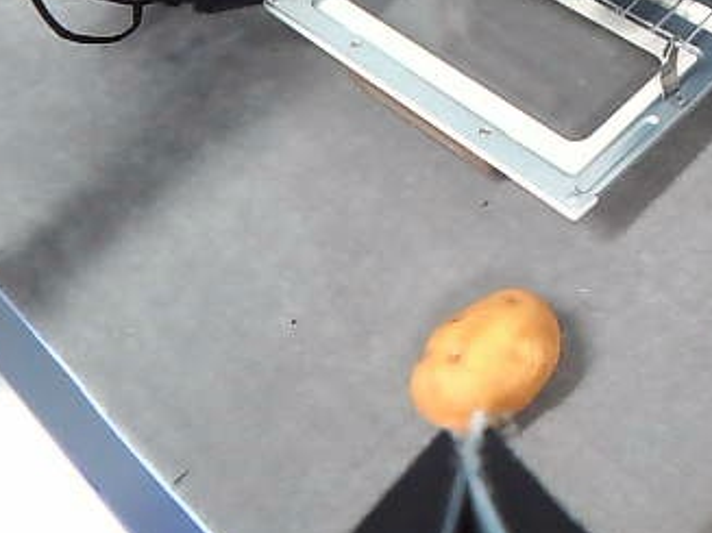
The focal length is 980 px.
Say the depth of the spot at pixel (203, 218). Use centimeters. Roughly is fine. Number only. 67
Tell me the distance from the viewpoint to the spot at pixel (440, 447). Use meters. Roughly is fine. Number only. 0.12
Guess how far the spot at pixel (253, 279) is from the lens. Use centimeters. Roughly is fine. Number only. 63
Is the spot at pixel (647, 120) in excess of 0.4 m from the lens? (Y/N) Y
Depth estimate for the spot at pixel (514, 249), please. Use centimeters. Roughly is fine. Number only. 60
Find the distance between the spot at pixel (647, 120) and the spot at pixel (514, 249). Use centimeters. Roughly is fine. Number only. 11
